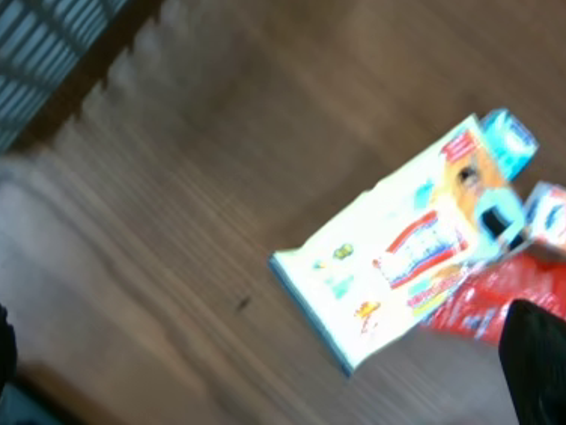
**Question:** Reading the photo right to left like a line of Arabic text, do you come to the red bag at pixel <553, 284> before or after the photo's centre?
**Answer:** Before.

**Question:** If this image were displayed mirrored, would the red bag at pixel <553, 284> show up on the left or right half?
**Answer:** Left.

